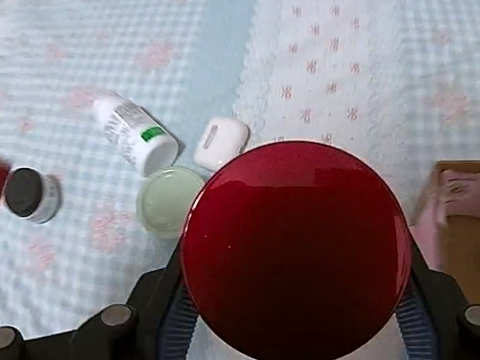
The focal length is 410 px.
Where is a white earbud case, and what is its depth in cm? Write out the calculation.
Position in the image: (220, 141)
Endpoints: (208, 171), (235, 118)
Apparent size = √((235 − 208)² + (171 − 118)²) = 59 px
True size ≈ 5.6 cm
Depth = focal length × true size / apparent size = 410 × 5.6 / 59 = 38.9 cm
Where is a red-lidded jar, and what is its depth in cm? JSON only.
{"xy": [295, 250], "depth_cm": 8.2}
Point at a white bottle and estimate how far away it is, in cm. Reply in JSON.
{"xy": [136, 133], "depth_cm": 35.8}
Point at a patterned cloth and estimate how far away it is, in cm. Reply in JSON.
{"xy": [459, 52], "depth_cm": 40.9}
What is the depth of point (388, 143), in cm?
36.9
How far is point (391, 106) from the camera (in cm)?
38.7
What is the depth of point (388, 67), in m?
0.408
